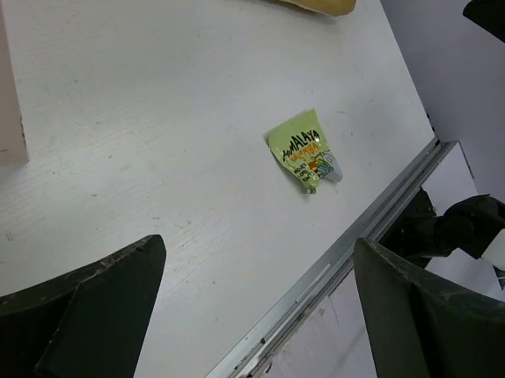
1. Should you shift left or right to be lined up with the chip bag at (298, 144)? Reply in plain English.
Relative to the gripper, the chip bag at (298, 144) is on the right.
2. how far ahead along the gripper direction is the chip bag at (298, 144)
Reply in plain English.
In the gripper's forward direction, the gap from the tips to the chip bag at (298, 144) measures 25.8cm.
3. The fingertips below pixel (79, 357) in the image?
No.
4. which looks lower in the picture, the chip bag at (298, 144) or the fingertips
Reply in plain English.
In the picture, the fingertips appear lower than the chip bag at (298, 144).
